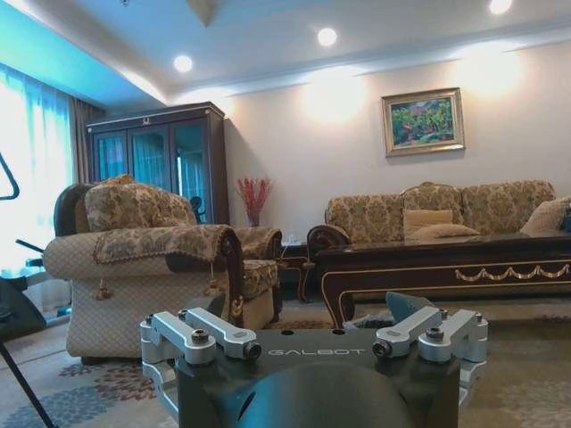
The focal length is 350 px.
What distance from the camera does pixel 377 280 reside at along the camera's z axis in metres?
1.65

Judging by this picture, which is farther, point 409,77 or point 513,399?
point 409,77

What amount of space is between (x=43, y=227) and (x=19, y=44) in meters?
1.76

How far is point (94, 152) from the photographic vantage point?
4108 millimetres

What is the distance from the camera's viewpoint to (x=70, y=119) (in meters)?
3.97

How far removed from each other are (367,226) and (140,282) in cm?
227.3

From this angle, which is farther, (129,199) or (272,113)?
(272,113)

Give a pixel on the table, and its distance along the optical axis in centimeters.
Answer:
(445, 264), 158.4 centimeters

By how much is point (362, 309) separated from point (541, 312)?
3.689 ft

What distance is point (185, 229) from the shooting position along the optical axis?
1.57m

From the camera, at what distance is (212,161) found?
378.0 centimetres

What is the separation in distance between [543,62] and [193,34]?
3431mm

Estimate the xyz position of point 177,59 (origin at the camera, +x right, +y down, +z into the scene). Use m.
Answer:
(-1.154, -1.677, 3.667)

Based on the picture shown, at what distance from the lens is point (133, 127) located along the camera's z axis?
3.91m

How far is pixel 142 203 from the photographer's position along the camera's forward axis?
6.630 feet

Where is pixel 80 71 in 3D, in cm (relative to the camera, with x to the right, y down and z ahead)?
(-200.5, -143.1, 338.5)

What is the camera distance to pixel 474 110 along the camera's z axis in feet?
11.73

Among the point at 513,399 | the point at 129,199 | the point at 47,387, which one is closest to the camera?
the point at 513,399
